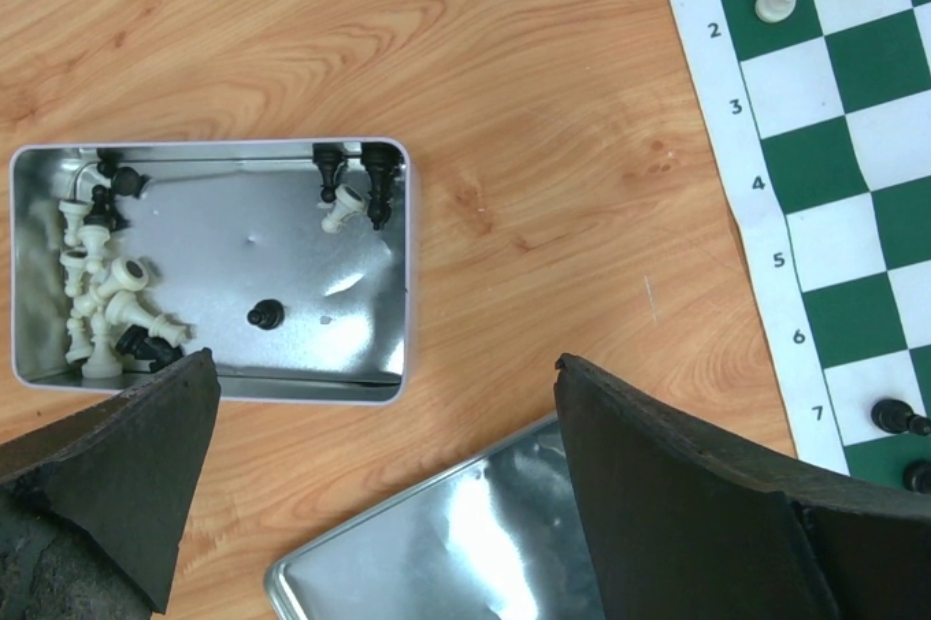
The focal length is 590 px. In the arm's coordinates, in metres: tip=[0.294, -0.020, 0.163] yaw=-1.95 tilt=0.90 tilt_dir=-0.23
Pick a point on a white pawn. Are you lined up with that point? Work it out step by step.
White pawn: pixel (349, 203)
Going straight down, the gripper lands at: (439, 330)
Offset right in the picture ≈ -0.043 m
Offset up in the picture ≈ 0.062 m
Picture right, in the arm's axes = (cos(yaw), sin(yaw)) = (cos(-1.95), sin(-1.95)) = (-0.370, -0.929)
Picture up, in the arm's axes = (-sin(yaw), cos(yaw)) = (0.929, -0.370)
Move = offset right × picture right + offset up × picture up = -0.043 × (-0.370, -0.929) + 0.062 × (0.929, -0.370) = (0.074, 0.017) m
New position = tip + move = (0.294, -0.020) + (0.074, 0.017) = (0.368, -0.003) m
Distance to move = √(0.074² + 0.017²) = 0.076 m
Lined up (within 0.02 m)? 0.076 ≥ 0.02, so no
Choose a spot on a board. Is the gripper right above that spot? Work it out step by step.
Board: pixel (830, 85)
Going straight down, the gripper lands at: (439, 330)
Offset right in the picture ≈ 0.176 m
Offset up in the picture ≈ 0.117 m
Picture right, in the arm's axes = (cos(yaw), sin(yaw)) = (cos(-1.95), sin(-1.95)) = (-0.370, -0.929)
Picture up, in the arm's axes = (-sin(yaw), cos(yaw)) = (0.929, -0.370)
Move = offset right × picture right + offset up × picture up = 0.176 × (-0.370, -0.929) + 0.117 × (0.929, -0.370) = (0.044, -0.207) m
New position = tip + move = (0.294, -0.020) + (0.044, -0.207) = (0.338, -0.227) m
Distance to move = √(0.044² + (-0.207)²) = 0.212 m
Lined up (within 0.02 m)? 0.212 ≥ 0.02, so no
